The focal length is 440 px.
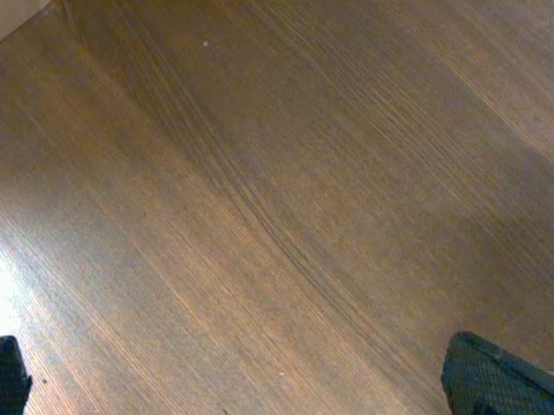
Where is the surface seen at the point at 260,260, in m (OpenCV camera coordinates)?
(-0.017, 0.054, 0.445)

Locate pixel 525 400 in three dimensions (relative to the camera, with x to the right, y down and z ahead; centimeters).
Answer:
(4.0, 3.2, 7.5)

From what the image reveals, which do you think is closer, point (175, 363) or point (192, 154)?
point (175, 363)

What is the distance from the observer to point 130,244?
44.2 centimetres

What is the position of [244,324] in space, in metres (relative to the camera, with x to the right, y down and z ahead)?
(-0.033, 0.115, 0.432)

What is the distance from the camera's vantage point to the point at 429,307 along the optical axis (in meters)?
0.444

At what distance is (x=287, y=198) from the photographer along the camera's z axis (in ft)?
1.502

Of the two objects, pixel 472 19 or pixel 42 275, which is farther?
pixel 472 19

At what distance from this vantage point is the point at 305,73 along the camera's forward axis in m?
0.485

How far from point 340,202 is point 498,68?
23.3 cm

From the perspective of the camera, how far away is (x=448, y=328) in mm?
441

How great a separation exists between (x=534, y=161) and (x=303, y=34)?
280 mm

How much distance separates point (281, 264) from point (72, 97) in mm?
295

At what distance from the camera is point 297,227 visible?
0.453 m

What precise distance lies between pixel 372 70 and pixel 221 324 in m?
0.315

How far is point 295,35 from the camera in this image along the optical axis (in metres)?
0.493

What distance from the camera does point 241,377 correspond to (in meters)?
0.423

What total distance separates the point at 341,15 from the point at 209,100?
0.180 m

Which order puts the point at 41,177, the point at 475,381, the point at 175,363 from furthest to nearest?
the point at 41,177
the point at 175,363
the point at 475,381

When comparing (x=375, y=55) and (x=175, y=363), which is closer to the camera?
(x=175, y=363)

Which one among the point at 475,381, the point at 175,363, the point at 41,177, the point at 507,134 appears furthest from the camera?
the point at 507,134

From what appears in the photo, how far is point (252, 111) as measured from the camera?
0.474m

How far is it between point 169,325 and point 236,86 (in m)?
0.263
